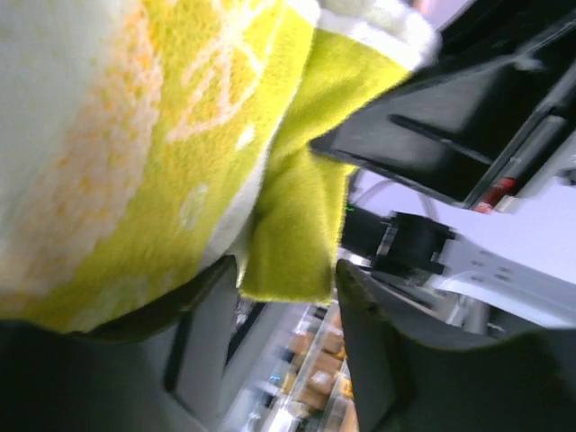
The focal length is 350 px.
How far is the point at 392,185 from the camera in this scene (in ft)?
2.551

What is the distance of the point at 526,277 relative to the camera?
0.394 metres

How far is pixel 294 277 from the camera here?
0.139 m

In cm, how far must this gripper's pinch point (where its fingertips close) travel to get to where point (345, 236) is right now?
32.4

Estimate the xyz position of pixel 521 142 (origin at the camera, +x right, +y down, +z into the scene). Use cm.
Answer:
(9.4, -3.1, 14.1)

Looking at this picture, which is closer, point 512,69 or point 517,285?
point 512,69

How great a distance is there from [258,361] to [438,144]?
1.059ft

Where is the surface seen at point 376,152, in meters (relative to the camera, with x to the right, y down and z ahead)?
(0.038, -0.029, 0.153)

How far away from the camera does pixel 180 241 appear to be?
4.01 inches

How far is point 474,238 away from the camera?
685mm

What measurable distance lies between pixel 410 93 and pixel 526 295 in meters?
0.356

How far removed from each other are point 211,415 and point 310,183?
8.9 cm

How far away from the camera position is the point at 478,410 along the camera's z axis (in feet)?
0.148

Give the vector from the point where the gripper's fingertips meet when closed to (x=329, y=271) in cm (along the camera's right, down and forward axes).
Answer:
(1.8, 0.2, -0.7)

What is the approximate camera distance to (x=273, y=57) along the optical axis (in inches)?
3.81

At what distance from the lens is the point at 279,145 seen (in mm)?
130

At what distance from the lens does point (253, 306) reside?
283 millimetres

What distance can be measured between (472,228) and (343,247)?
35.0 cm

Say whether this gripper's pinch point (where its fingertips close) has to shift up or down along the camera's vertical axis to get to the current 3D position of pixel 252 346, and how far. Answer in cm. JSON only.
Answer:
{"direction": "down", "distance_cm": 10.3}

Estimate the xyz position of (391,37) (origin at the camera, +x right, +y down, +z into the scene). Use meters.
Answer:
(0.035, -0.063, 0.121)

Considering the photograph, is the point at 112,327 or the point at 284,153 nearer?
the point at 112,327

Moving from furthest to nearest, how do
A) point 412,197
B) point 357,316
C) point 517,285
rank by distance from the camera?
point 412,197 → point 517,285 → point 357,316

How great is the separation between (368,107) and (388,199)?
2.246 ft

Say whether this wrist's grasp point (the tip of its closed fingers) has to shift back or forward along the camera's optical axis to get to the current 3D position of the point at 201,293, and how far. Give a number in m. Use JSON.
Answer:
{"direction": "back", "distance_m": 0.051}

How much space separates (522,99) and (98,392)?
0.166 meters

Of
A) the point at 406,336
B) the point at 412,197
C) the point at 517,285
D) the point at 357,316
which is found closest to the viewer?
the point at 406,336

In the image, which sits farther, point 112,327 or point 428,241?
point 428,241
